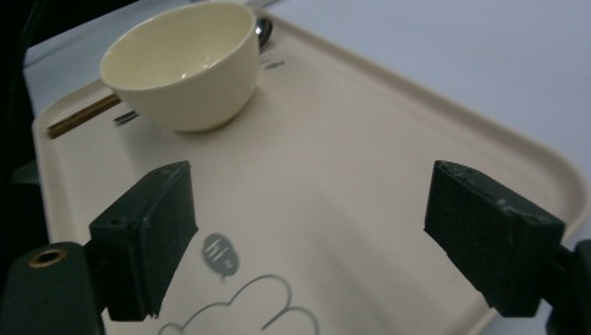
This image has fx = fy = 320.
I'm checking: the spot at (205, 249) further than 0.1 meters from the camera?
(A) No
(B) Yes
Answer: (B)
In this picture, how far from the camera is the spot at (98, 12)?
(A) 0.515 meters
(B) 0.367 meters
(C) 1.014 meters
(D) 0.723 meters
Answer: (A)
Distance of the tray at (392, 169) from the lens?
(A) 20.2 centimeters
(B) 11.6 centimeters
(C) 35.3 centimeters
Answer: (A)
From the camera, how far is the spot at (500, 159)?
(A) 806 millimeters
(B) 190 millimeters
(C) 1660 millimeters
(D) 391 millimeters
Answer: (B)
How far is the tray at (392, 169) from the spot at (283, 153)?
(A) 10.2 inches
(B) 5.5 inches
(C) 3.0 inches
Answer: (C)
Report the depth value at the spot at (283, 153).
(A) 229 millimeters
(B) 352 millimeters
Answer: (A)
